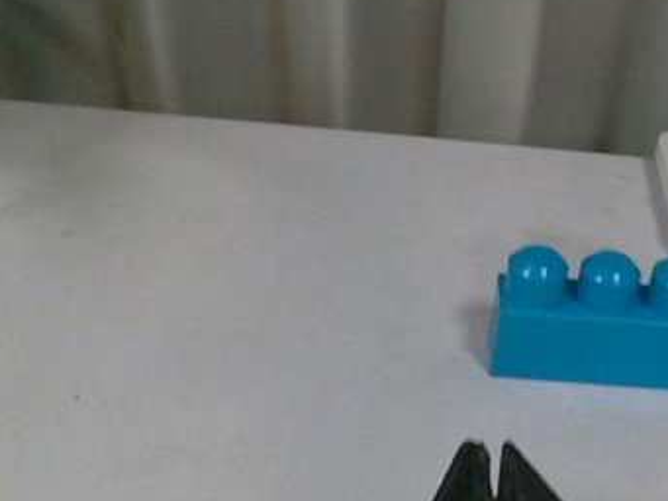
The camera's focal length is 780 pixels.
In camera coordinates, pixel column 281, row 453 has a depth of 31.9cm.
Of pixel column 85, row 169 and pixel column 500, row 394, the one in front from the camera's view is pixel column 500, row 394.
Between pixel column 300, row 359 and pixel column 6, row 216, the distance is 22.2cm.
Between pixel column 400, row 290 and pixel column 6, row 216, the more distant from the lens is pixel column 6, row 216.
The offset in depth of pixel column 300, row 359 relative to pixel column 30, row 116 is -23.7cm.
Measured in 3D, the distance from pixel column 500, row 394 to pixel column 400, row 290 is 9.2cm.
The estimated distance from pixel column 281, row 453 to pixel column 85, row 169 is 29.2cm.
